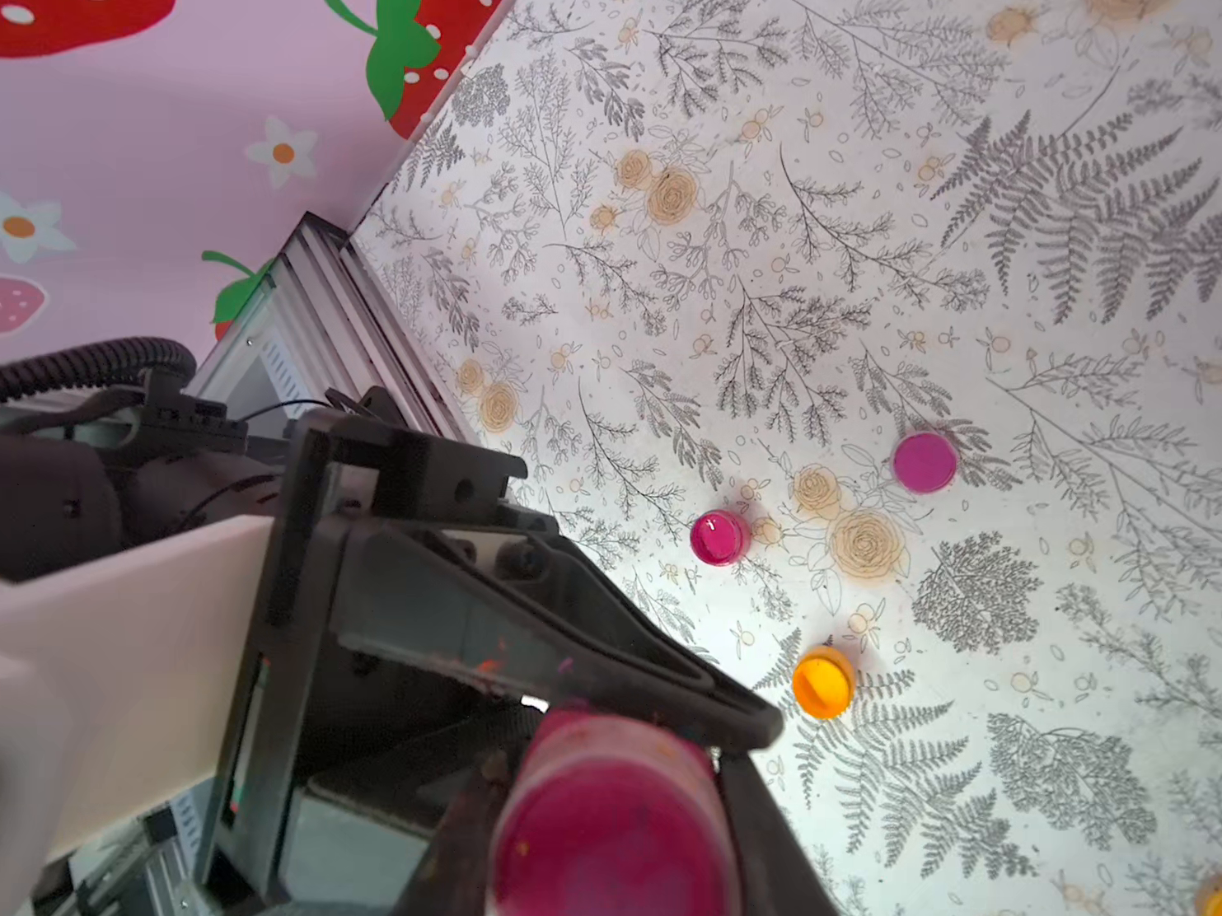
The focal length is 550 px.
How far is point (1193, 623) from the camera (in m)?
0.26
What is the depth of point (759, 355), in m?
0.36
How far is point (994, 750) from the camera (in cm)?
29.3
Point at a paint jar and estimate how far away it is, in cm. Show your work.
Position in the image: (614, 860)
Edge pixels: (493, 842), (731, 842)
Size in the image = 731 − 493 = 238 px
Actual size ≈ 3.0 cm
Distance from the camera = focal length × actual size / size in the image = 550 × 3.0 / 238 = 6.9 cm
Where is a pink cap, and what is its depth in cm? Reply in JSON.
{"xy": [922, 458], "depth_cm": 30.9}
